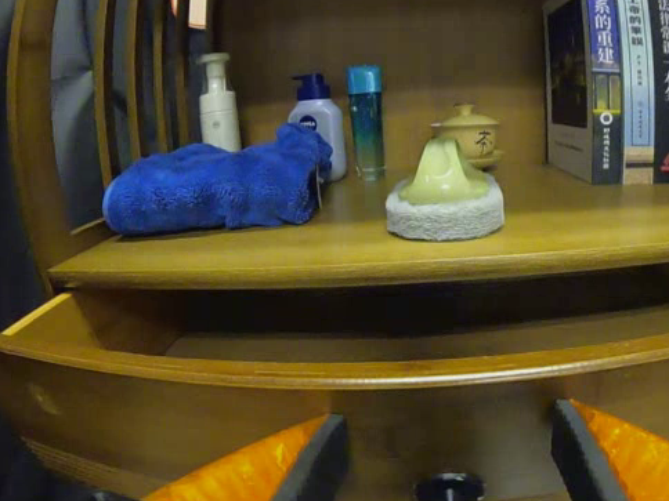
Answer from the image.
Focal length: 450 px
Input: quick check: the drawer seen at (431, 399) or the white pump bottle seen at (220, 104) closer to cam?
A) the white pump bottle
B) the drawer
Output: B
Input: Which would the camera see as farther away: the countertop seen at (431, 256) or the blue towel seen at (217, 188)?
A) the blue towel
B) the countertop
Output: A
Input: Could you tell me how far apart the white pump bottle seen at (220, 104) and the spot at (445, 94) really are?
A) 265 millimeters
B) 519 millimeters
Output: A
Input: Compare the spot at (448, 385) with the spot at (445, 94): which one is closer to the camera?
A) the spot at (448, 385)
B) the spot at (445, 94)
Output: A
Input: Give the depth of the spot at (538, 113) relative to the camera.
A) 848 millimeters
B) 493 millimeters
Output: B
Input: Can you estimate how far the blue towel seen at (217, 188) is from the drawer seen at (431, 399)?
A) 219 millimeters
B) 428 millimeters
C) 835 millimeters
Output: A
